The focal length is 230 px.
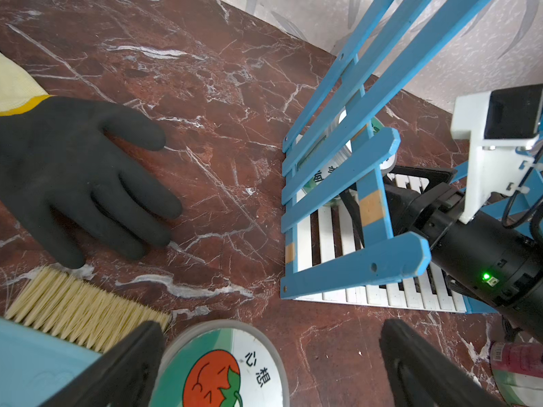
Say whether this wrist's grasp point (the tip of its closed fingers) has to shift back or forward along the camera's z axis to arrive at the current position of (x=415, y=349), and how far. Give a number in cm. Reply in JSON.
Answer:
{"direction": "back", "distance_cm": 2.2}

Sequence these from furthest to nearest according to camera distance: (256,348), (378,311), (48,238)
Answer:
(378,311) → (48,238) → (256,348)

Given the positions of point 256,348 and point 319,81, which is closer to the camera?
point 256,348

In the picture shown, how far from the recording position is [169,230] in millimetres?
233

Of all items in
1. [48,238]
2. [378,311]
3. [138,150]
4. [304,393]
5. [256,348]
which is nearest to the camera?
[256,348]

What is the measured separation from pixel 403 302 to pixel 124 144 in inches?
14.84

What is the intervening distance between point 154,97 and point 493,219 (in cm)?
37.0

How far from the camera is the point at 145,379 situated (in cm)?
8.5

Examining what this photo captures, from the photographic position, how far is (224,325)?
14.3cm

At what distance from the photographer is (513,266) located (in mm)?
166

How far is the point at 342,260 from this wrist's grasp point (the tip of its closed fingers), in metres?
0.089

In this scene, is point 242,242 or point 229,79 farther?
point 229,79

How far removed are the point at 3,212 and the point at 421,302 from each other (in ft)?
1.487

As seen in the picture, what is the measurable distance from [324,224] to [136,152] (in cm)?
23.2

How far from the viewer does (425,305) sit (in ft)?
0.994

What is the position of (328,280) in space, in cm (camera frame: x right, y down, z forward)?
(4.5, 5.6, 17.9)

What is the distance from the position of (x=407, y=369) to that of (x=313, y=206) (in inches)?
5.95

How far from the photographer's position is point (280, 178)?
1.030ft

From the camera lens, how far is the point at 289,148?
328mm

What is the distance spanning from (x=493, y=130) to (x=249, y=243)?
0.226 m

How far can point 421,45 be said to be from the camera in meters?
0.136

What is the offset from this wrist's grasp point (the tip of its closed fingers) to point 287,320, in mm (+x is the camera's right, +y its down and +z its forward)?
(17, 67, 149)

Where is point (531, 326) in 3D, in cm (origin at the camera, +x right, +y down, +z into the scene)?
(18.3, 8.1, 16.1)

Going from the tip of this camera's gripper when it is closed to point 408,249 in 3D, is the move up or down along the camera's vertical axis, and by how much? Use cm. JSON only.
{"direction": "up", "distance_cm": 2.7}

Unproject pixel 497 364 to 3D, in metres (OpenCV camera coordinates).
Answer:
(0.319, 0.212, 0.324)

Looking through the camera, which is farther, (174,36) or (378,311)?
(174,36)

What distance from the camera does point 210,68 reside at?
343 millimetres
